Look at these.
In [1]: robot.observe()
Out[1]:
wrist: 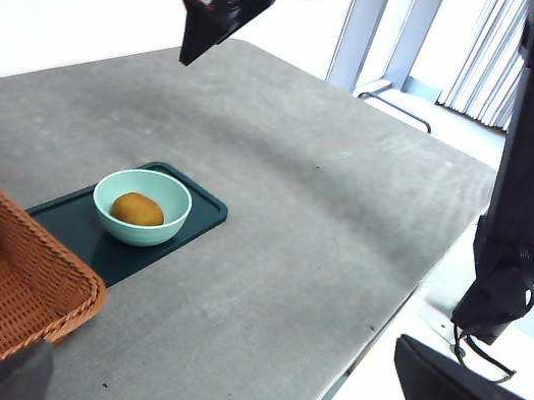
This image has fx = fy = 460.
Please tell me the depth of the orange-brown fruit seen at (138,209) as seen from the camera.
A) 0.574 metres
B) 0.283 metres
A
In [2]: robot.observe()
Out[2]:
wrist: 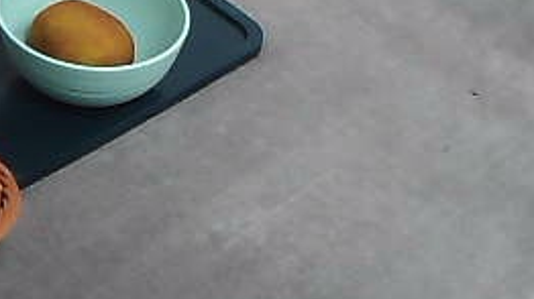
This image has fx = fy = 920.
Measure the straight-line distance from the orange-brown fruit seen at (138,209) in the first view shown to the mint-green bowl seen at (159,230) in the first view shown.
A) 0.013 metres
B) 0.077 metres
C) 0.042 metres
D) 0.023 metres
C
